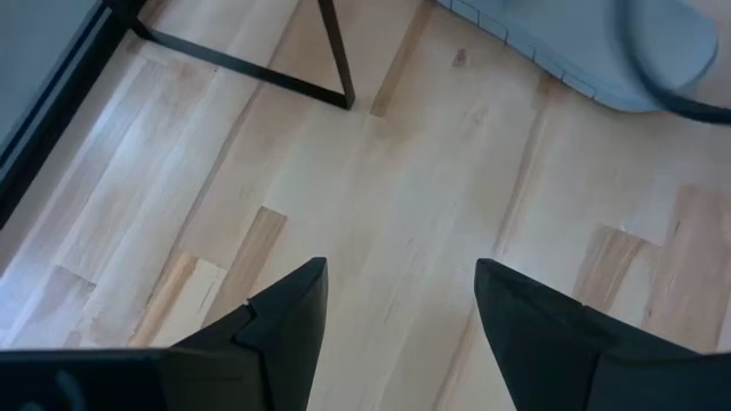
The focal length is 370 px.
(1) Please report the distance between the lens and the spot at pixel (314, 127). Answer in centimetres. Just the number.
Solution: 28
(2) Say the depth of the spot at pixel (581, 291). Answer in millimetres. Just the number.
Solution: 239
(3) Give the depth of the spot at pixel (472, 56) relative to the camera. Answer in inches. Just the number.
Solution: 11
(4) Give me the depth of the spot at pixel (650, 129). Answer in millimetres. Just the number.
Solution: 262
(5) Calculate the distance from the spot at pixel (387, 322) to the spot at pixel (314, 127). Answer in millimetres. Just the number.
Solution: 152
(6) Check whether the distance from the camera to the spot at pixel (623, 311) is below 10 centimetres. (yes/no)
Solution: No
